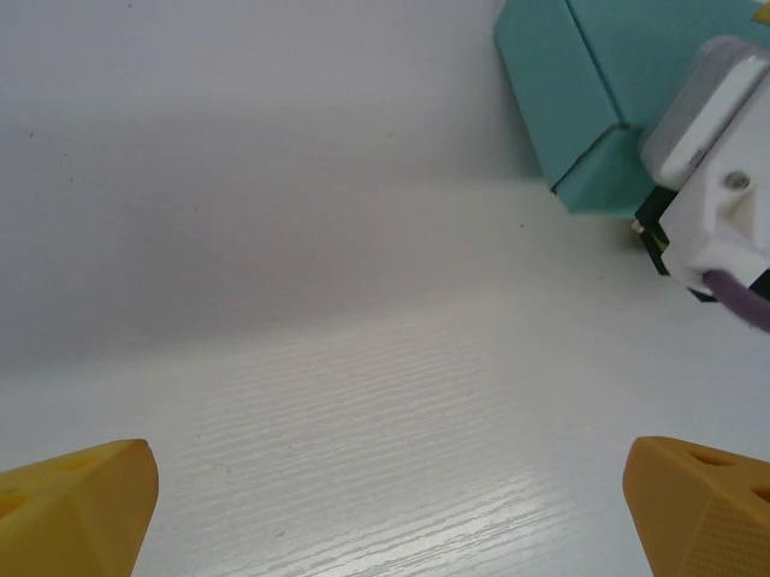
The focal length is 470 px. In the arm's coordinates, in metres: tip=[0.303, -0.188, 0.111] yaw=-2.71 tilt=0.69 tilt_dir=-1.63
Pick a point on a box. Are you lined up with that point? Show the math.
Box: pixel (597, 66)
Going straight down, the gripper lands at: (298, 407)
Gap right in the picture ~ 0.089 m
Gap up in the picture ~ 0.122 m
Picture right, in the arm's axes = (cos(yaw), sin(yaw)) = (cos(-2.71), sin(-2.71)) = (-0.908, -0.418)
Picture up, in the arm's axes = (-sin(yaw), cos(yaw)) = (0.418, -0.908)
Move = gap right * picture right + gap up * picture up = 0.089 * (-0.908, -0.418) + 0.122 * (0.418, -0.908) = (-0.030, -0.148) m
Target = tip + move = (0.303, -0.188) + (-0.030, -0.148) = (0.273, -0.336) m
Length of the move = sqrt((-0.030)**2 + (-0.148)**2) = 0.151 m
Lined up (within 0.02 m)? 0.151 >= 0.02, so no
